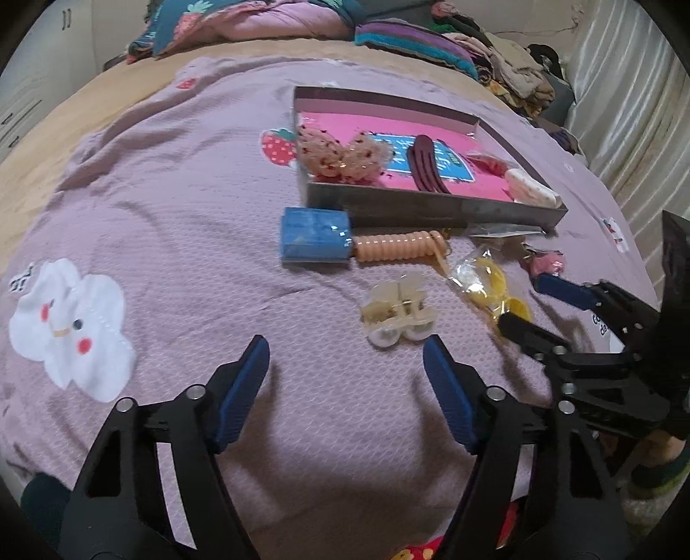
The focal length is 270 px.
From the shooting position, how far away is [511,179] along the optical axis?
259 millimetres

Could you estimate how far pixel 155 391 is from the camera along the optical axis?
112 mm

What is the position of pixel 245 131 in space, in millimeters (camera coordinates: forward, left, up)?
(243, 107, 155)

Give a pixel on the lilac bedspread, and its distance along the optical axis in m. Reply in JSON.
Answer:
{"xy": [181, 207], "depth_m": 0.176}

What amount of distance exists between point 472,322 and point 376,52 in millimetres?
1085

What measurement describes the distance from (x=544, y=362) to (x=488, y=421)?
0.272ft

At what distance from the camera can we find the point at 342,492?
10.0 cm

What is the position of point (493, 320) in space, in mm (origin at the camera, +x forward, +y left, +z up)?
(170, -108, -33)

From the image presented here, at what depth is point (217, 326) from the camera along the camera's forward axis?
0.449 ft

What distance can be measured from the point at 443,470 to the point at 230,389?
0.123m

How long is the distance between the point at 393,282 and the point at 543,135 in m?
0.800

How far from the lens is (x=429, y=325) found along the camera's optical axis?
0.154 meters

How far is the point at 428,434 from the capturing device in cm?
12.3

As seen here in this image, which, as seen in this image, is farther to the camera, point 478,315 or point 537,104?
point 537,104

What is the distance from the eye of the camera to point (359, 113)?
320 mm

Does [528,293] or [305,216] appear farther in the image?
[528,293]

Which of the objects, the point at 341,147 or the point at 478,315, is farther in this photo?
the point at 341,147

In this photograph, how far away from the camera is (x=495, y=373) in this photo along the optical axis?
5.84 inches
